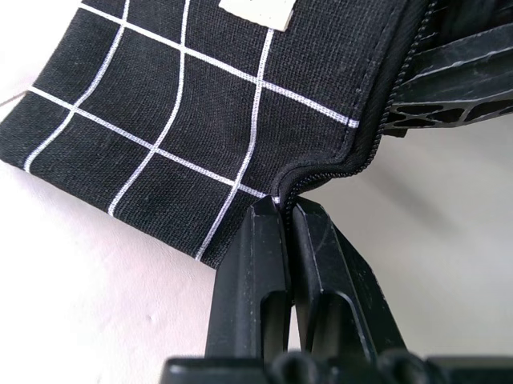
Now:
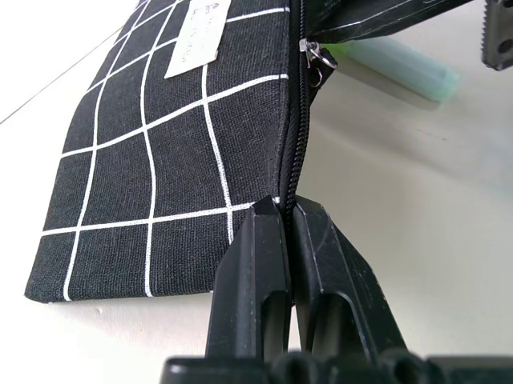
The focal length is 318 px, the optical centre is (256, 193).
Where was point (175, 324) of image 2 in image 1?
hidden
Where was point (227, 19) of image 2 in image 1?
out of view
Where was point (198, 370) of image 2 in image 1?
on the gripper
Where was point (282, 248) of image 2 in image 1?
on the gripper
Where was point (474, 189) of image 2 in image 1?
out of view
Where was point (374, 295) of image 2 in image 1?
on the gripper
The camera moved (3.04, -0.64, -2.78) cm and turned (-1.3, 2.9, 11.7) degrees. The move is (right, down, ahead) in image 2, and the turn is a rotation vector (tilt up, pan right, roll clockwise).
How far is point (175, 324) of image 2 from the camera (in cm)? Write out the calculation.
Match in image 1: hidden, so can't triangulate
Depth ≈ 14.3 cm
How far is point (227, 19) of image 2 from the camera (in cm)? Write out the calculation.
Match in image 1: out of view, so can't triangulate
Depth ≈ 14.0 cm
